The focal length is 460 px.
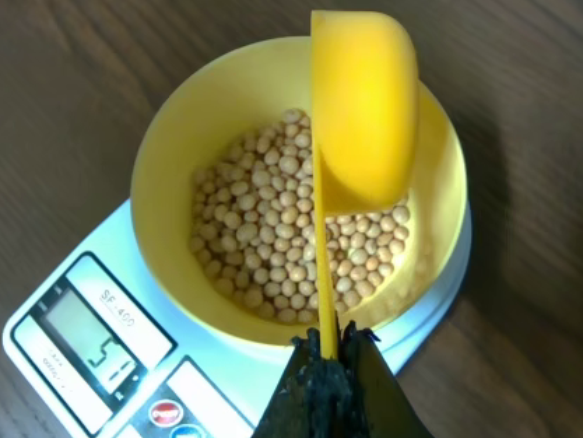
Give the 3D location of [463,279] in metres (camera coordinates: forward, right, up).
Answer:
(0.223, 0.087, -0.030)

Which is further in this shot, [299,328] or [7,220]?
[7,220]

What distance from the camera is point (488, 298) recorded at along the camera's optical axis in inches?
8.60

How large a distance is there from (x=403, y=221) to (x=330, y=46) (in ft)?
0.307

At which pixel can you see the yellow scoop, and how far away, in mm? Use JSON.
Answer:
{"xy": [360, 104], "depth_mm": 115}

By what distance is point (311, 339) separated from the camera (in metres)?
0.089

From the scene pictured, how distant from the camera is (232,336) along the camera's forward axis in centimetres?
14.6

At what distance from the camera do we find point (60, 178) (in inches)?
10.45

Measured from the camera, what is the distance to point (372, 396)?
2.70 inches

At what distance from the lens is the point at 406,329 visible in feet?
0.609

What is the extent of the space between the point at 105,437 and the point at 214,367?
5.7 cm

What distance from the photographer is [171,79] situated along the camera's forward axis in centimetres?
28.0

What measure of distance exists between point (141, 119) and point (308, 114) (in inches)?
4.56

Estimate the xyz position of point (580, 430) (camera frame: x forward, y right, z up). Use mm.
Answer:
(196, 131, -96)

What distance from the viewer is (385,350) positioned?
188 millimetres

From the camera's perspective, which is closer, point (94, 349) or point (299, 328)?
point (299, 328)

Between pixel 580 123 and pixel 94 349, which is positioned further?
pixel 580 123

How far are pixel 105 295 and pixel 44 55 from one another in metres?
0.174
